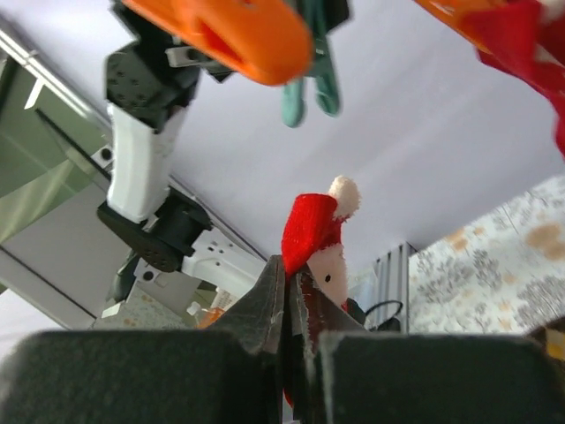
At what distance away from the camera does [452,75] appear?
0.602 m

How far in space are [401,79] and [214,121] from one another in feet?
1.199

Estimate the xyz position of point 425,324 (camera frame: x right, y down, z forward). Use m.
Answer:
(0.217, 0.171, 0.569)

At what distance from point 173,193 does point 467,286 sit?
1.473 feet

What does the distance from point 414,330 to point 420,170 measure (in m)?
0.292

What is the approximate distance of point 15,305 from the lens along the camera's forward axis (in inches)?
109.38

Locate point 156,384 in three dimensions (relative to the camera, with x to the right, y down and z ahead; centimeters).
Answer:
(-1.0, 1.4, 3.1)

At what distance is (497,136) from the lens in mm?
627

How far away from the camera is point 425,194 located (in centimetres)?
72.3

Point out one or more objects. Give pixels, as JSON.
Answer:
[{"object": "orange clip", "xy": [223, 30]}, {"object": "teal clip", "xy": [325, 85]}]

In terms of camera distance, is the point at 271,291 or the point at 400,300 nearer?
the point at 271,291

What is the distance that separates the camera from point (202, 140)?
0.806 metres

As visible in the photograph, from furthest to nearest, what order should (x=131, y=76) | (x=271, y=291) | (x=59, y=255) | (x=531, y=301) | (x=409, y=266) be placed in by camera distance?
1. (x=59, y=255)
2. (x=409, y=266)
3. (x=531, y=301)
4. (x=131, y=76)
5. (x=271, y=291)

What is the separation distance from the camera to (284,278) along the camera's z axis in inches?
4.54

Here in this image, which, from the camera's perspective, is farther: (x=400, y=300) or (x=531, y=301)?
(x=400, y=300)

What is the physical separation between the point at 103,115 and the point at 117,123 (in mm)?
503

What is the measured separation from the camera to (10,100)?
2.816m

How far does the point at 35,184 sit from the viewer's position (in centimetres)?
319.8
